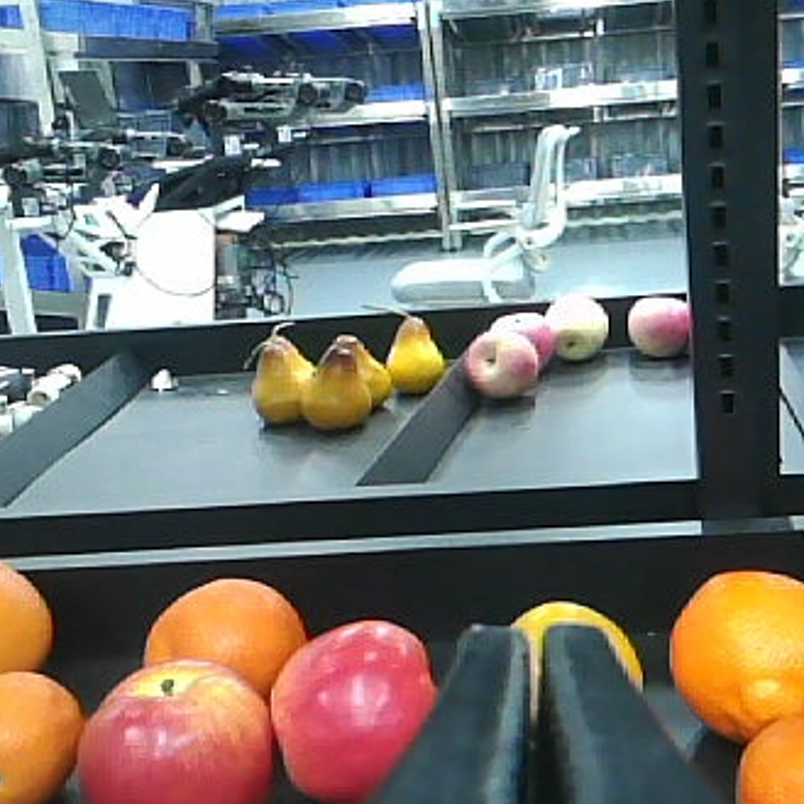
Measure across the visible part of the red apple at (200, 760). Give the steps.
Actual size ~ 9.0 cm
Edges: (79, 760), (272, 760)
Size in the image = 272 - 79 = 193 px
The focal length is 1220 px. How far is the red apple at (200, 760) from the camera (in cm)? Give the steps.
Depth = focal length * actual size / size in the image = 1220 * 9.0 / 193 = 56.9 cm
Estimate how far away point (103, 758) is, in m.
0.58
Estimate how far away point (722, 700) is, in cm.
63.1
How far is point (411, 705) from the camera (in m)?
0.60
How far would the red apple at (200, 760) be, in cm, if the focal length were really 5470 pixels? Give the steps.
Depth = focal length * actual size / size in the image = 5470 * 9.0 / 193 = 255.1 cm
